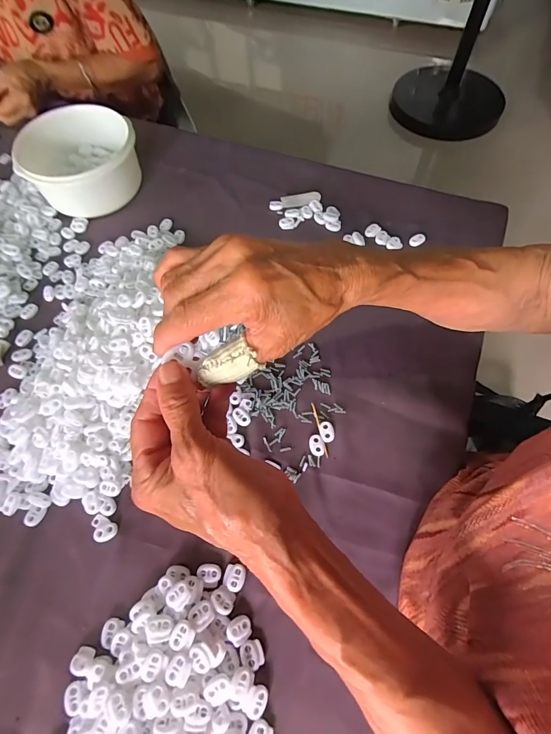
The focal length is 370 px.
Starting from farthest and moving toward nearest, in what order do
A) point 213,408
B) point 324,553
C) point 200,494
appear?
point 213,408 > point 324,553 > point 200,494

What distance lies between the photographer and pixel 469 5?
1464 mm

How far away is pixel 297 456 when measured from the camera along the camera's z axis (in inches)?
15.61

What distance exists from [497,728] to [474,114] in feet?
5.621

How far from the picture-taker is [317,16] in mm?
1611

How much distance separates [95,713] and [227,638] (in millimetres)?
111

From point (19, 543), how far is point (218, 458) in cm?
30.4

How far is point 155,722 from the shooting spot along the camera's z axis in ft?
0.957

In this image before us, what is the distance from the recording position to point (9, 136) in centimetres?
63.4

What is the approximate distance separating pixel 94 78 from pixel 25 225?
13.53 inches

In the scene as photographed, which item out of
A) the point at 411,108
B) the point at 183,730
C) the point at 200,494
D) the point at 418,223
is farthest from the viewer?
the point at 411,108

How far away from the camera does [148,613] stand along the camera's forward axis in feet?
1.063

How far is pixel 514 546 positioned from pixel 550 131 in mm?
1847

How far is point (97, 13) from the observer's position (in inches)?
23.53

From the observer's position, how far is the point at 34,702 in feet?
1.013

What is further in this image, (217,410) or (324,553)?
(217,410)

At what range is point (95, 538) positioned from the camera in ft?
1.181

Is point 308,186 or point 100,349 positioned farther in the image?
point 308,186

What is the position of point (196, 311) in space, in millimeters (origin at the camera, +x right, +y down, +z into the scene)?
(-41, -28, 191)

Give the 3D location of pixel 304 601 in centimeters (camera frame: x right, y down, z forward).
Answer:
(1.5, 12.1, 19.3)

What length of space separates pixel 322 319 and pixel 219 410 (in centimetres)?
9.4

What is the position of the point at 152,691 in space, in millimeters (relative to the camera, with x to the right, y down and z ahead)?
(-97, 257, 296)
